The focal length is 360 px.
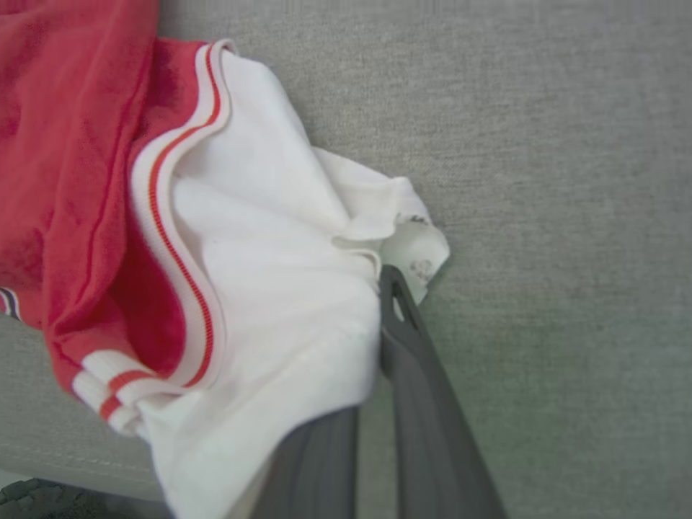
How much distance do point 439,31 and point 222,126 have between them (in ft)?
0.279

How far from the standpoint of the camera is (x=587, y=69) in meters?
0.108

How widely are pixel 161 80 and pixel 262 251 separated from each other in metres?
0.083

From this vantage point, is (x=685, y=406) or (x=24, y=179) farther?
(x=24, y=179)

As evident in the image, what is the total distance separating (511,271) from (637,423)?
0.058 metres

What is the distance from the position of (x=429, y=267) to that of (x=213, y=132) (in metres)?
0.087

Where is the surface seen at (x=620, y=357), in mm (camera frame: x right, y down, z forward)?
(82, 29, 98)

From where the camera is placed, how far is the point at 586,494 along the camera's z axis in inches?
3.87

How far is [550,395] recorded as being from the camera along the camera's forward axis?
0.100m

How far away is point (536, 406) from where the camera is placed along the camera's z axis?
0.332 ft

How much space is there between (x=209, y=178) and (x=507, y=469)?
13.5 centimetres

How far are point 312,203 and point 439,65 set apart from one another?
0.067m

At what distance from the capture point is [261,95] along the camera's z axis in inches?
4.99

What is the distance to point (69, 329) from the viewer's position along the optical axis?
110mm

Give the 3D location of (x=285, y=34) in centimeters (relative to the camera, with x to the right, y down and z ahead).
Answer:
(-2.4, -9.0, 13.9)

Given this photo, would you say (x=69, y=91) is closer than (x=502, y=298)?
No

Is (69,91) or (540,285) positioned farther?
(69,91)

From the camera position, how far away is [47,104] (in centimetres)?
14.3

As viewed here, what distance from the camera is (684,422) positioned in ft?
0.303

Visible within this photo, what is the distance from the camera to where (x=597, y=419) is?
3.87 inches

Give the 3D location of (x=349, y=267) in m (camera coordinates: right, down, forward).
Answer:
(0.001, 0.002, 0.105)
